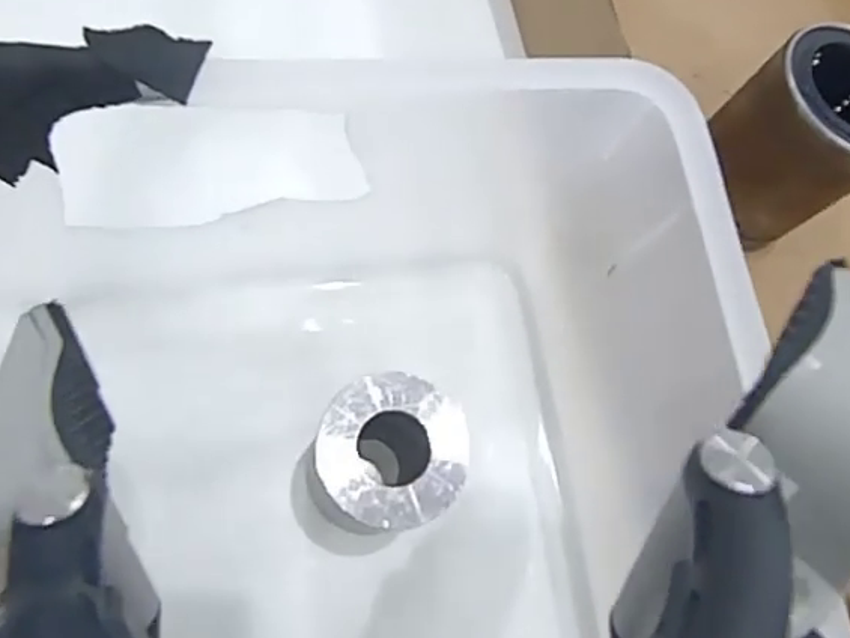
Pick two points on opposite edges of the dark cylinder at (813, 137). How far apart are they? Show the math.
Actual size ≈ 4.9 cm
Edges: (766, 62), (849, 194)
Apparent size = √((849 - 766)² + (194 - 62)²) = 156 px
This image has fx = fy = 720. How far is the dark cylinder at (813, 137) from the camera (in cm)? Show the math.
Depth = focal length · actual size / apparent size = 720 · 4.9 / 156 = 22.6 cm
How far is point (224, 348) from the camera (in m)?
0.225
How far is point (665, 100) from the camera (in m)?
0.167
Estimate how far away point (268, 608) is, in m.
0.203
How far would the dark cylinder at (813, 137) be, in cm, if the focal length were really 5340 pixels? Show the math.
Depth = focal length · actual size / apparent size = 5340 · 4.9 / 156 = 167.7 cm
